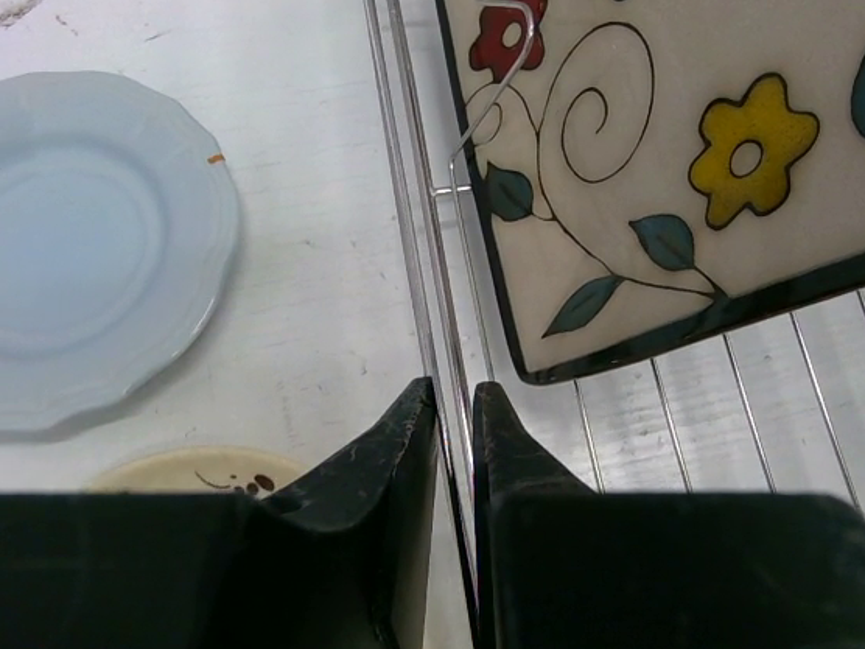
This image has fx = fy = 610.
Question: what sideways direction should the dish rack near (854, 397) move in to be centred in the image horizontally?
a) right
b) left
Answer: b

Question: In the frame, which way do you look from the white plate near (117, 195) to find the dish rack near (854, 397): down or up?
a) up
b) down
Answer: b

Question: To be centred horizontally in the shot, must the white plate near (117, 195) move to the right or to the left?
a) right
b) left
Answer: a

Question: left or right: which way does the white plate near (117, 195) go to reach the floral plate near (733, 134)?
a) right
b) left
Answer: a

Question: Does the dish rack near (854, 397) have to move farther from or closer to the camera to get to the floral plate near (733, 134)?
a) closer
b) farther
Answer: a

Question: Compared with the white plate near (117, 195), is the floral plate near (733, 134) closer to the camera or farther from it?
a) closer
b) farther
Answer: a

Question: Assuming the floral plate near (733, 134) stays put, should the dish rack near (854, 397) be carried down or up in the picture to reach it?
a) down
b) up
Answer: b

